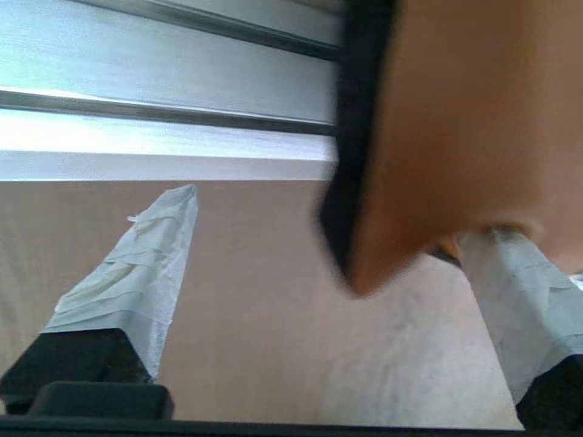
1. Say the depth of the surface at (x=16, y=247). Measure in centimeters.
24.6 cm.
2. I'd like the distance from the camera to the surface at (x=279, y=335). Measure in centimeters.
40.9 cm.
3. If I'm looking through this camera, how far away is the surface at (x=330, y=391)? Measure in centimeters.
49.6 cm.
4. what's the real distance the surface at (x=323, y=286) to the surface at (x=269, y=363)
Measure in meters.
0.099 m.
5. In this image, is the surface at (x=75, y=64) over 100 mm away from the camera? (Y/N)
Y.
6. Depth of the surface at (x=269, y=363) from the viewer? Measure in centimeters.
41.4 cm.
